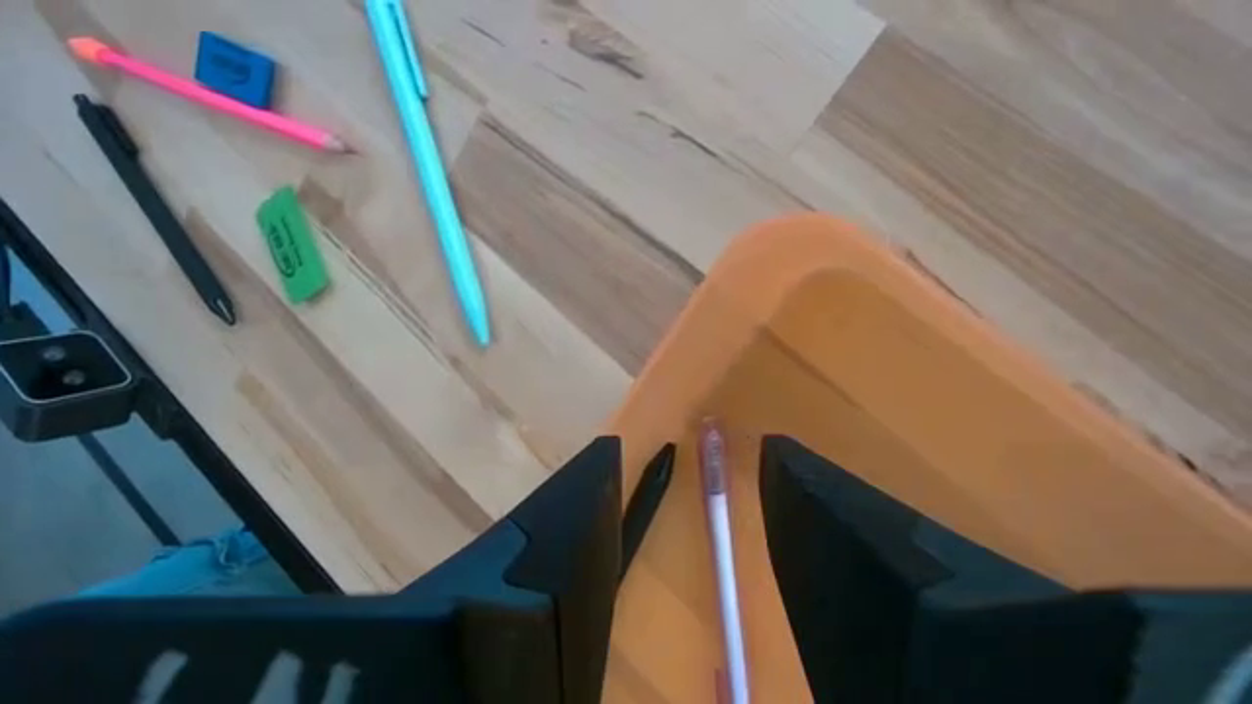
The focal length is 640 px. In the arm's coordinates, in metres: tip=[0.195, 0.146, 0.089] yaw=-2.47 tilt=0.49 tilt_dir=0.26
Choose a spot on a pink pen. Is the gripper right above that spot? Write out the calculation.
Pink pen: at (89, 47)
Going straight down, the gripper lands at: (814, 363)
Offset right in the image ≈ -0.344 m
Offset up in the image ≈ 0.130 m
Image right, in the arm's axes = (cos(yaw), sin(yaw)) = (cos(-2.47), sin(-2.47)) = (-0.783, -0.622)
Image up, in the arm's axes = (-sin(yaw), cos(yaw)) = (0.622, -0.783)
Move = offset right × image right + offset up × image up = -0.344 × (-0.783, -0.622) + 0.130 × (0.622, -0.783) = (0.350, 0.112) m
Goal = tip + move = (0.195, 0.146) + (0.350, 0.112) = (0.545, 0.258) m
Distance to move = √(0.350² + 0.112²) = 0.367 m
Lined up (within 0.02 m)? 0.367 ≥ 0.02, so no
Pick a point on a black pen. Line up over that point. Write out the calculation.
Black pen: at (98, 116)
Going straight down, the gripper lands at: (814, 363)
Offset right in the image ≈ -0.346 m
Offset up in the image ≈ 0.100 m
Image right, in the arm's axes = (cos(yaw), sin(yaw)) = (cos(-2.47), sin(-2.47)) = (-0.783, -0.622)
Image up, in the arm's axes = (-sin(yaw), cos(yaw)) = (0.622, -0.783)
Move = offset right × image right + offset up × image up = -0.346 × (-0.783, -0.622) + 0.100 × (0.622, -0.783) = (0.333, 0.137) m
Goal = tip + move = (0.195, 0.146) + (0.333, 0.137) = (0.528, 0.283) m
Distance to move = √(0.333² + 0.137²) = 0.360 m
Lined up already (within 0.02 m)? 0.360 ≥ 0.02, so no
